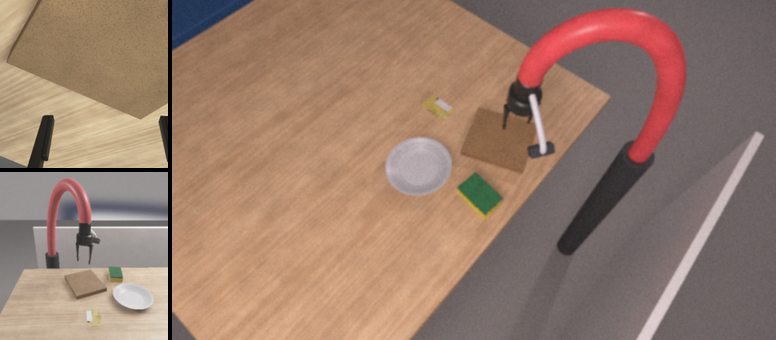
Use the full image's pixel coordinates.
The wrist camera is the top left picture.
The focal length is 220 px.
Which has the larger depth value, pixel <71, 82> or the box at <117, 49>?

pixel <71, 82>

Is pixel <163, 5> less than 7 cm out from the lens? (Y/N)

N.

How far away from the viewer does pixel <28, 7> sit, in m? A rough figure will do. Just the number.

0.20

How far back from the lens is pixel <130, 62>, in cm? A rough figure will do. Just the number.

21

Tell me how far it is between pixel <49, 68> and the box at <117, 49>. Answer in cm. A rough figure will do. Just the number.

7

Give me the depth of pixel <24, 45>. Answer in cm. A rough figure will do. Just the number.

20

